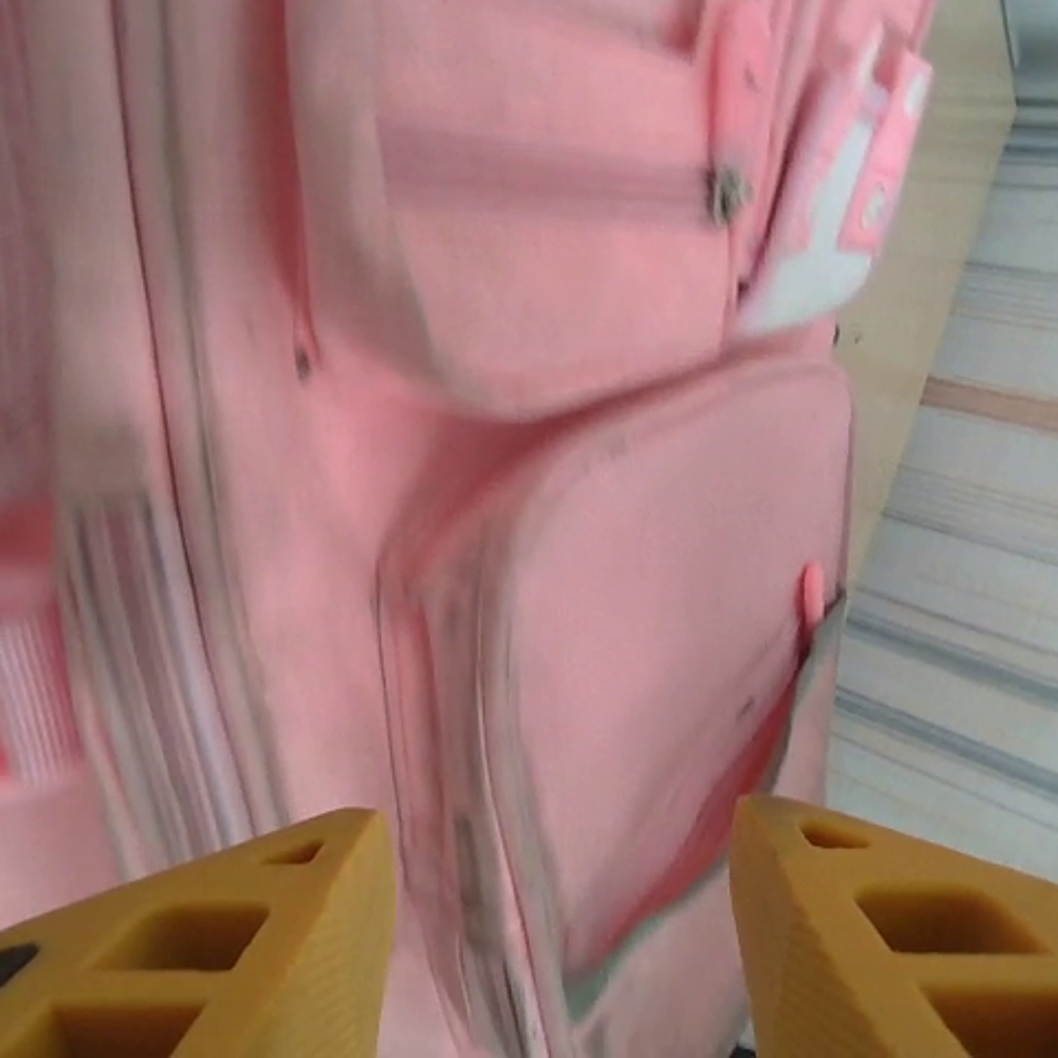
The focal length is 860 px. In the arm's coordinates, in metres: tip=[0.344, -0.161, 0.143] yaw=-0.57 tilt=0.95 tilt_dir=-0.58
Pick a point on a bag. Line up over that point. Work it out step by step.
Bag: pixel (494, 384)
Going straight down, the gripper lands at: (246, 666)
Gap right in the image: about 0.050 m
Gap up in the image: about 0.029 m
Image right, in the arm's axes = (cos(yaw), sin(yaw)) = (cos(-0.57), sin(-0.57)) = (0.842, -0.540)
Image up, in the arm's axes = (-sin(yaw), cos(yaw)) = (0.540, 0.842)
Move = gap right * image right + gap up * image up = 0.050 * (0.842, -0.540) + 0.029 * (0.540, 0.842) = (0.058, -0.003) m
Target = tip + move = (0.344, -0.161) + (0.058, -0.003) = (0.402, -0.164) m
Distance to move = sqrt(0.058^2 + (-0.003)^2) = 0.058 m
Lined up to begin with (within 0.02 m)? 0.058 >= 0.02, so no
